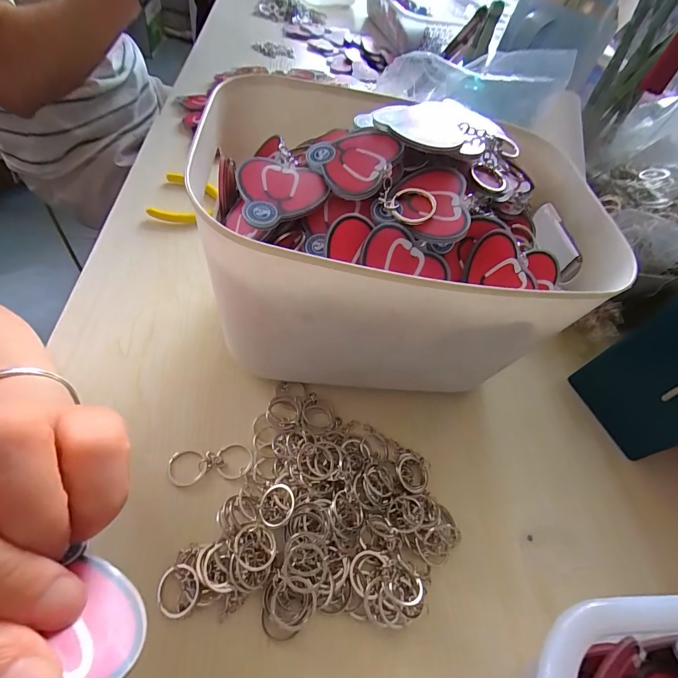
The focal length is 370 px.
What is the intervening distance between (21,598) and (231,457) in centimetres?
16.8

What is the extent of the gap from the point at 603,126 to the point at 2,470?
1.951ft

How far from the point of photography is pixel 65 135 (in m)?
0.630

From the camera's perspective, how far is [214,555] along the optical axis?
209 mm

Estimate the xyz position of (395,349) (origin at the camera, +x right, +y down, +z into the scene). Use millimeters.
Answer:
(35, 6, 226)

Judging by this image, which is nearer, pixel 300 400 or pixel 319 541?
pixel 319 541

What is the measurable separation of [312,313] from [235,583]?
0.507 ft

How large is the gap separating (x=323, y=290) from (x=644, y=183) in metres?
0.390

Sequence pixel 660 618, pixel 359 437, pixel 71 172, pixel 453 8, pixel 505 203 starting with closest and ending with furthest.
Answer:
pixel 660 618 → pixel 505 203 → pixel 359 437 → pixel 71 172 → pixel 453 8

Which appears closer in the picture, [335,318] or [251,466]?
[335,318]

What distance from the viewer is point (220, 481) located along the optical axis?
0.799ft

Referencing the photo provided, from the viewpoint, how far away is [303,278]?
17.0cm

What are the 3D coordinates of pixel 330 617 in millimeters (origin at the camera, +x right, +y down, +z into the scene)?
(-5, 161, 213)

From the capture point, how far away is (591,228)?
0.782 ft

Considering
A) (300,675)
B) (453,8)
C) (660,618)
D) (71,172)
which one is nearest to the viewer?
(660,618)

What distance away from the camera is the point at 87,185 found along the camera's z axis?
0.654 meters

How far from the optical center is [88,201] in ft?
2.138

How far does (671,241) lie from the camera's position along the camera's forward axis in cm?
33.4

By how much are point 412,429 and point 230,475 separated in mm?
137

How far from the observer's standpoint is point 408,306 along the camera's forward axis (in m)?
0.183

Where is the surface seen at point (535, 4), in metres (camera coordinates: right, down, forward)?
(0.243, -0.413, 0.454)

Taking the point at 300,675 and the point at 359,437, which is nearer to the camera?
the point at 300,675

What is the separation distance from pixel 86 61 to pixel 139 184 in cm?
39.3
